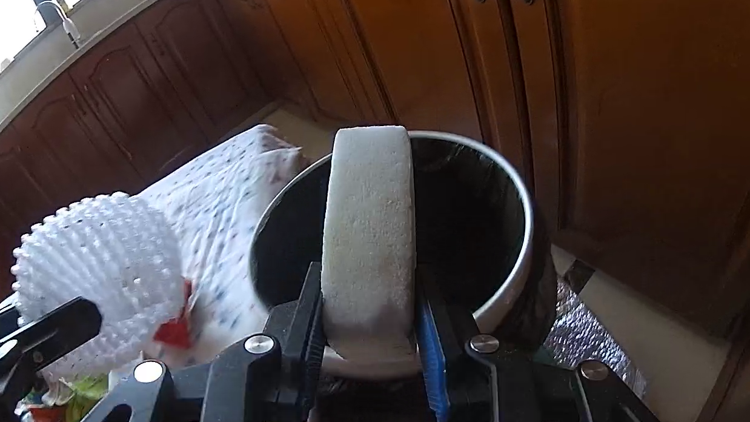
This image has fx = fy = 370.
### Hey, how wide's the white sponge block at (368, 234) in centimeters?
2.8 centimeters.

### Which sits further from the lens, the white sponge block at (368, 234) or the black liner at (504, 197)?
The black liner.

